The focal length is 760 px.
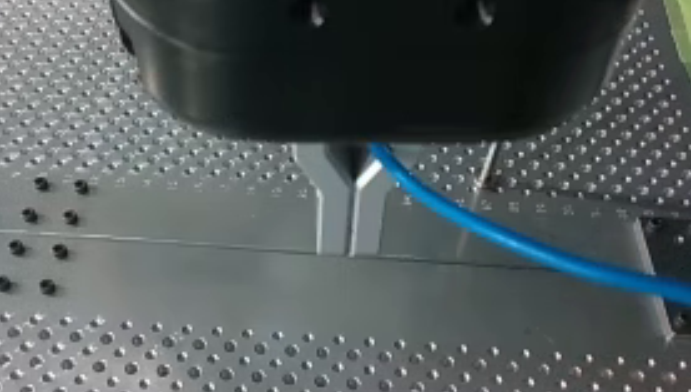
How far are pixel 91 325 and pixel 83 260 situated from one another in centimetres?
5.3

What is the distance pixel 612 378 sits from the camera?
49.4 centimetres

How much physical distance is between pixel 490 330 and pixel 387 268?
80 mm

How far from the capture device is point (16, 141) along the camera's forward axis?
1.929 feet

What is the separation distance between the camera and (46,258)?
1.698ft

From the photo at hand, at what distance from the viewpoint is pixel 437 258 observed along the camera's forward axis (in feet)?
1.79

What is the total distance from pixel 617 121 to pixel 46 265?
0.47m

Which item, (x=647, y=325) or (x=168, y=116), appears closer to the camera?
(x=647, y=325)

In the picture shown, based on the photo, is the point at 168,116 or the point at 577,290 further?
the point at 168,116

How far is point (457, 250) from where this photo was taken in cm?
55.0

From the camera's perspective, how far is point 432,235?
0.56m

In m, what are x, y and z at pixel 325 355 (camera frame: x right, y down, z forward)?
(-0.013, 0.103, 0.489)

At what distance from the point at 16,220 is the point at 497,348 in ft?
1.14

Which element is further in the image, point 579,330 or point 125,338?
point 579,330

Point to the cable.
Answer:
[555,253]

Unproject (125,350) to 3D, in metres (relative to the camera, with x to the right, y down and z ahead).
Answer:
(-0.140, 0.099, 0.477)

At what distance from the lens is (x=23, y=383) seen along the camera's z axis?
45.7cm

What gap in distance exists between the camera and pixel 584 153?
24.59 inches
